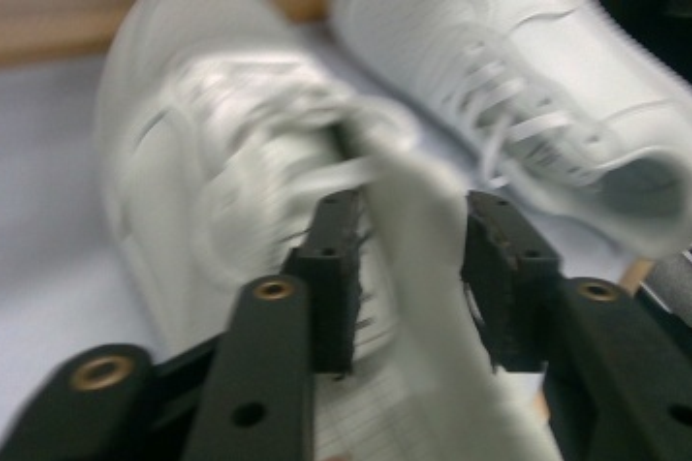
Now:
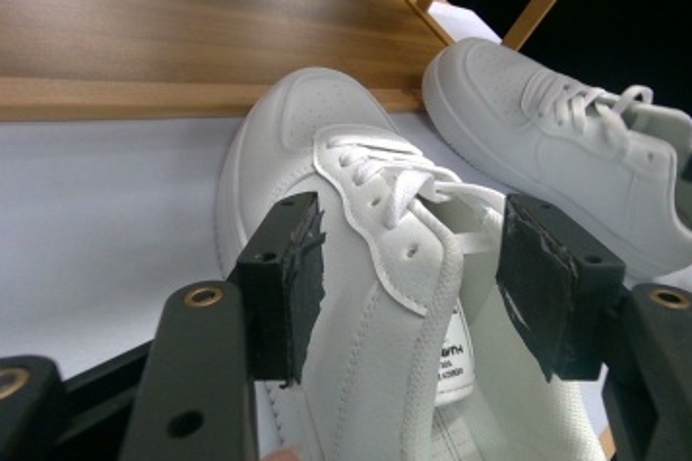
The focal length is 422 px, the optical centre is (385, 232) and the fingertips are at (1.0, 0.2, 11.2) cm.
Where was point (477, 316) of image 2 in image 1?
[397, 258]
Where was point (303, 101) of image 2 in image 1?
[167, 18]
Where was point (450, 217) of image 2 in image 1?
[346, 140]
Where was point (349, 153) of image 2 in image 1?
[206, 77]
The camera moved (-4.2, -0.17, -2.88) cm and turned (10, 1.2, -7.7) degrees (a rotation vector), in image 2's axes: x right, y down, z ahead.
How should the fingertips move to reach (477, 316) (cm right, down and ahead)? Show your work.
Same point in image 1: (397, 258)
Lens distortion: small
Corrected for the turn = (397, 258) rotated by (-10, -1.2, 7.7) degrees = (380, 334)
Shift in x = 380 - 477 = -97 px
Pixels from centre = 380 - 385 = -5 px
Depth = (focal length × move right - pixels from centre × move ahead) / shift = (422 × (-4.2) - (-5) × (-2.88)) / (-97) = (-1772.4 - 14.4) / (-97) = -1786.8 / (-97) = 18.4 cm
Right of the camera = (x - centre x) × depth / focal length = (477 - 385) × 18.4 / 422 = 4.0 cm
Down from the camera = (y - centre y) × depth / focal length = (316 - 232) × 18.4 / 422 = 3.7 cm
From the fingertips = (right, down, depth) - fingertips = (4.0, 3.7, 18.4) - (1.0, 0.2, 11.2) = (3.0, 3.5, 7.2) cm
Between the fingers? no
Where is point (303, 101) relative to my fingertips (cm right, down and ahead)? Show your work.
Same point in image 1: (167, 18)
Lens distortion: small
Corrected for the turn = (167, 18) rotated by (-10, -1.2, 7.7) degrees = (196, 77)
Shift in x = 196 - 303 = -107 px
Pixels from centre = 196 - 385 = -189 px
Depth = (focal length × move right - pixels from centre × move ahead) / shift = (422 × (-4.2) - (-189) × (-2.88)) / (-107) = (-1772.4 - 544.32) / (-107) = -2316.72 / (-107) = 21.7 cm
Right of the camera = (x - centre x) × depth / focal length = (303 - 385) × 21.7 / 422 = -4.2 cm
Down from the camera = (y - centre y) × depth / focal length = (101 - 232) × 21.7 / 422 = -6.7 cm
From the fingertips = (right, down, depth) - fingertips = (-4.2, -6.7, 21.7) - (1.0, 0.2, 11.2) = (-5.2, -6.9, 10.5) cm
Between the fingers? no
